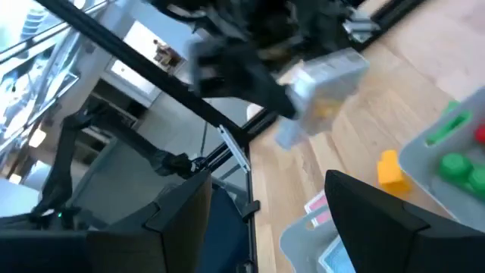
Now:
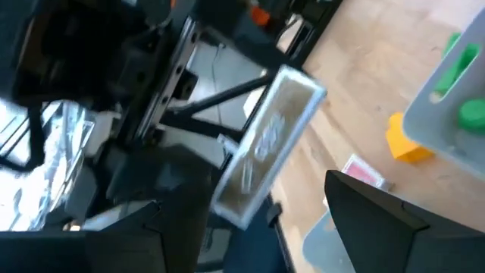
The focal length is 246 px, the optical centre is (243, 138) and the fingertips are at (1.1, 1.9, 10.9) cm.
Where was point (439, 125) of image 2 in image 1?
[423, 166]
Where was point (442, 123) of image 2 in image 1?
[426, 165]
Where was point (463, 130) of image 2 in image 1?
[438, 176]
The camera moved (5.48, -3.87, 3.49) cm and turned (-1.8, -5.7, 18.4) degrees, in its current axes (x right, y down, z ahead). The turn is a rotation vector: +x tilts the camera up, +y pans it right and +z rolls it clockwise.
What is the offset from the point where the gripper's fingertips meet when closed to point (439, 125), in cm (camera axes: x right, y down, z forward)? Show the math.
Same point in image 1: (423, 166)
Lens distortion: small
With the camera's turn undone = (423, 166) rotated by (1.8, 5.7, -18.4) degrees = (462, 93)
Shift in y = 93 - 125 = -32 px
Pixels from centre = 93 - 138 = -45 px
Depth = (focal length * move down - pixels from centre * move ahead) / shift = (246 * (-3.87) - (-45) * 3.49) / (-32) = (-952.02 - (-157.05)) / (-32) = -794.97 / (-32) = 24.8 cm
Right of the camera ~ 20.0 cm
Down from the camera ~ -1.3 cm
Offset = (right, down, depth) - fingertips = (20.0, -1.3, 24.8) - (1.1, 1.9, 10.9) = (18.9, -3.2, 13.9) cm
If I closed now, would that point be between the fingertips? no
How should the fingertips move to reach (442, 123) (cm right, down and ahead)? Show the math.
Same point in image 1: (426, 165)
Lens distortion: small
With the camera's turn undone = (426, 165) rotated by (1.8, 5.7, -18.4) degrees = (465, 91)
Shift in y = 91 - 123 = -32 px
Pixels from centre = 91 - 138 = -47 px
Depth = (focal length * move down - pixels from centre * move ahead) / shift = (246 * (-3.87) - (-47) * 3.49) / (-32) = (-952.02 - (-164.03)) / (-32) = -787.99 / (-32) = 24.6 cm
Right of the camera ~ 20.2 cm
Down from the camera ~ -1.6 cm
Offset = (right, down, depth) - fingertips = (20.2, -1.6, 24.6) - (1.1, 1.9, 10.9) = (19.1, -3.5, 13.7) cm
If I closed now, would that point be between the fingertips? no
